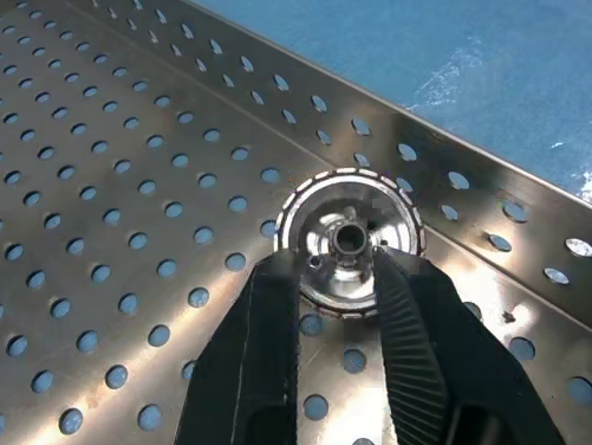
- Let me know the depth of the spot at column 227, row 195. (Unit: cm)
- 16.7 cm
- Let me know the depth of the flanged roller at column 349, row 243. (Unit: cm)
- 12.6 cm
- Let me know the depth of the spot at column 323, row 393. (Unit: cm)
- 13.1 cm
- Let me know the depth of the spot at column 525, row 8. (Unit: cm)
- 20.2 cm
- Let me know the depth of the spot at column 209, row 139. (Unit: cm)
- 18.3 cm
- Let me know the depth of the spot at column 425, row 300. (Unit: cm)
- 7.7 cm
